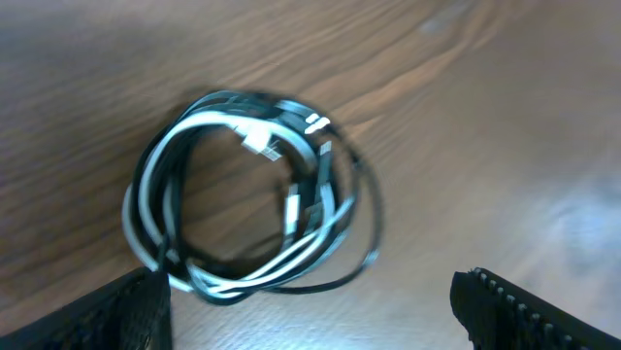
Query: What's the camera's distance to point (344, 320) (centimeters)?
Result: 21 centimeters
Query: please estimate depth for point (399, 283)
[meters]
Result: 0.22 meters
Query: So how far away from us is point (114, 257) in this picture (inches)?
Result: 7 inches
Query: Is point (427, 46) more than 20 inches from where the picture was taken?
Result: No
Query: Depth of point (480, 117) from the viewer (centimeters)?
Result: 29 centimeters
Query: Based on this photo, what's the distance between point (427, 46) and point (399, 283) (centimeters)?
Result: 22 centimeters
